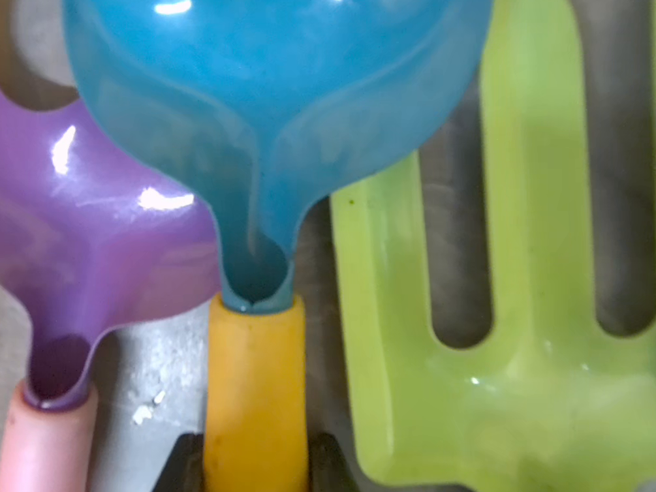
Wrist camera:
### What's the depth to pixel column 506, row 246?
3.3in

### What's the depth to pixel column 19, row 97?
3.2in

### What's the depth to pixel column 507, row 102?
3.1in

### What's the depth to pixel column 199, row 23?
2.5in

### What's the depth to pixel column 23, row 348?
3.7in

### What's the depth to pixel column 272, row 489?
3.0in

